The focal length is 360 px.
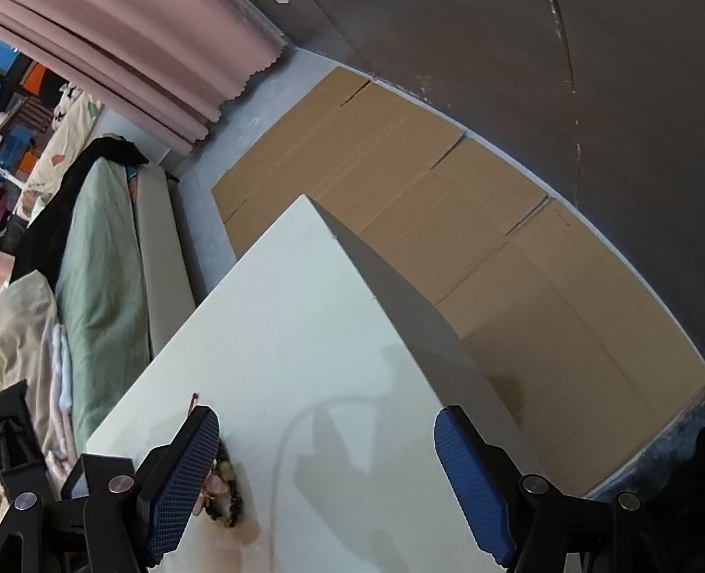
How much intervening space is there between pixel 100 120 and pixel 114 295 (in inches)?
43.41

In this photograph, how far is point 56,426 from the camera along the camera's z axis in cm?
40.0

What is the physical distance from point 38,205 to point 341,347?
1.574 meters

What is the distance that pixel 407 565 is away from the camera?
0.140 m

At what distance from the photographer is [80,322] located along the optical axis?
0.536 m

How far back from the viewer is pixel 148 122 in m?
1.216

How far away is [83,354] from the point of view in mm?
490

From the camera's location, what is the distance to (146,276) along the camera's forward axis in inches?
30.92

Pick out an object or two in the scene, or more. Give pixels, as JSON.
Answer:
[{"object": "bracelet", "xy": [224, 491]}]

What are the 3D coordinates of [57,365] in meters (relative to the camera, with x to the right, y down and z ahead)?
(-0.541, 0.134, 0.485)

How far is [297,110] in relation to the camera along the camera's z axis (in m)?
1.166

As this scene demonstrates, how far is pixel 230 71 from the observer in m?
1.300

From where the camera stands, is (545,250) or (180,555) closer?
(180,555)

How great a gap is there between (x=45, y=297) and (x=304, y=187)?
739mm

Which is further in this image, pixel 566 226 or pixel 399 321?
pixel 566 226

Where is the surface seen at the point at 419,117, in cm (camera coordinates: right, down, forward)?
(17.9, -44.1, 85.2)

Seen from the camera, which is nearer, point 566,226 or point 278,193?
point 566,226

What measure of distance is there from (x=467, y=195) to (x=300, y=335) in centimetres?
59.3
